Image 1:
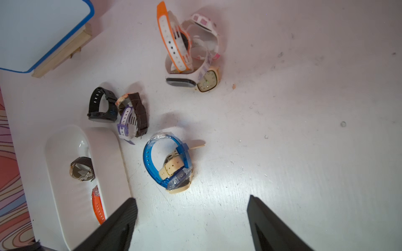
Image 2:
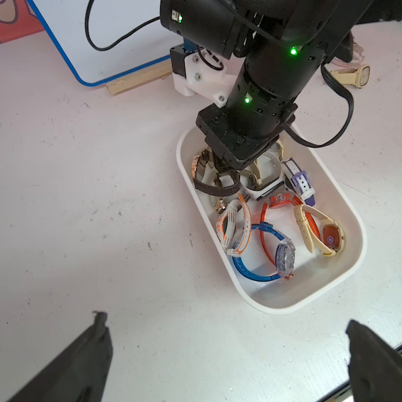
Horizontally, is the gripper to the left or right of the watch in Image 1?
Right
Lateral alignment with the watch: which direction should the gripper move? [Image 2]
Right
